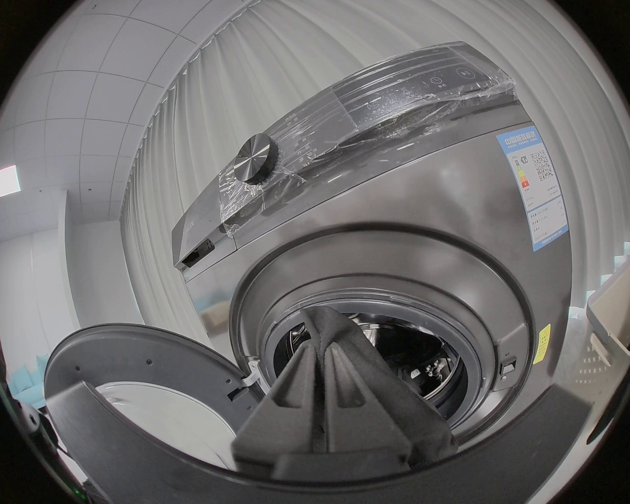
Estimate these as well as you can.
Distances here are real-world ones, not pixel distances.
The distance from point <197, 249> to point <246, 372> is 10 inches.
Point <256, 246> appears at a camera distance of 8 inches.
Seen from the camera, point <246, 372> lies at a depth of 11 inches.
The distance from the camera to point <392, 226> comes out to 6 inches.
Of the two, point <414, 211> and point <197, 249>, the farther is point <197, 249>.
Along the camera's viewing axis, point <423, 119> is 4 inches out.
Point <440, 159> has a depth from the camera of 4 inches.
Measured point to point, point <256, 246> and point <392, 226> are 6 inches apart.
